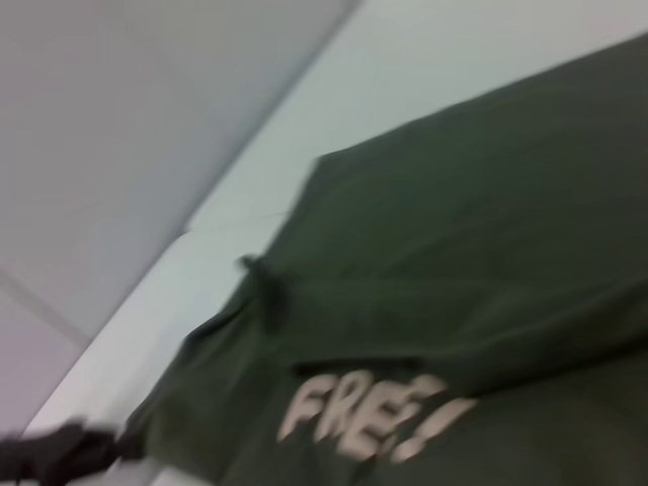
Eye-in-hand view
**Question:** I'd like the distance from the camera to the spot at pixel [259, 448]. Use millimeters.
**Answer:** About 451 mm from the camera.

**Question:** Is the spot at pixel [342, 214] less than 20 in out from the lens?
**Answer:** nope

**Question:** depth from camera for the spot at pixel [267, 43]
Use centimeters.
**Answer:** The depth is 109.3 cm.

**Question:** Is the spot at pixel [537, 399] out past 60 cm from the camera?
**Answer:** nope

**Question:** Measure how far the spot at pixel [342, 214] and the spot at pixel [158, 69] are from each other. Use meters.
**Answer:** Best guess: 0.497 m.

